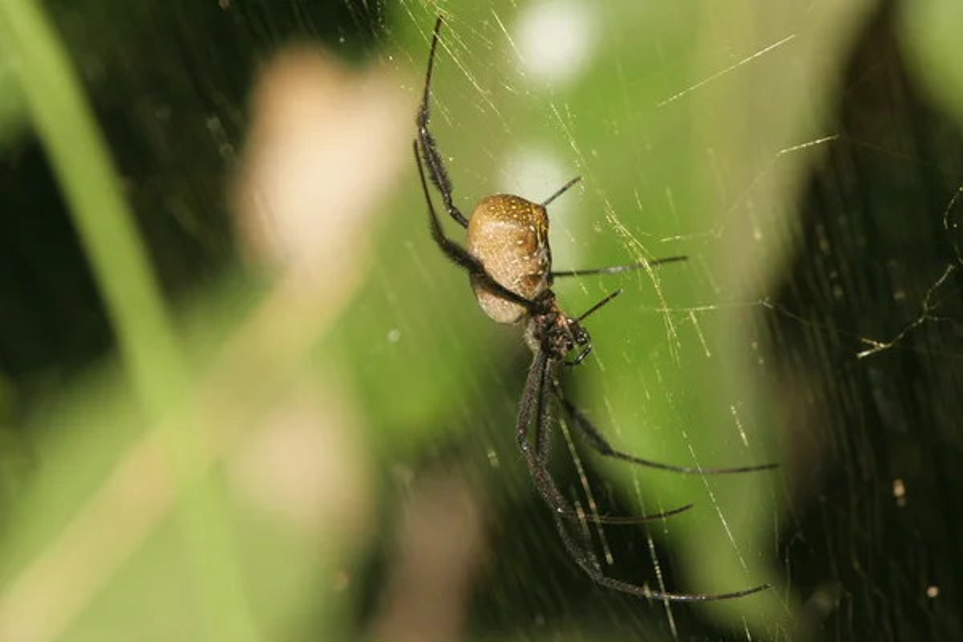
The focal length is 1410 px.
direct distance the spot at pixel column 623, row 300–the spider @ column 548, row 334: 1 in
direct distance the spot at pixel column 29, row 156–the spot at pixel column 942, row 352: 4 in
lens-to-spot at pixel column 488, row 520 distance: 7 in
